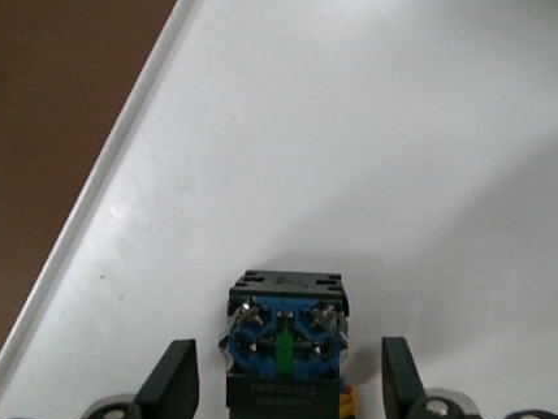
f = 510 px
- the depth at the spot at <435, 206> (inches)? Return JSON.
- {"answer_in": 6.6}
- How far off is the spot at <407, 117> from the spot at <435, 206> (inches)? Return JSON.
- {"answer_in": 1.2}
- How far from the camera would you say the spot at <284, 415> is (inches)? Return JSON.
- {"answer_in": 5.8}
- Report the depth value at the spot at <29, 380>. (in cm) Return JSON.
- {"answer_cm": 20.6}
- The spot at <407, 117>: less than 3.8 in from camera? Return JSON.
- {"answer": false}
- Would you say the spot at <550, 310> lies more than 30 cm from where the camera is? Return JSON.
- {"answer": false}
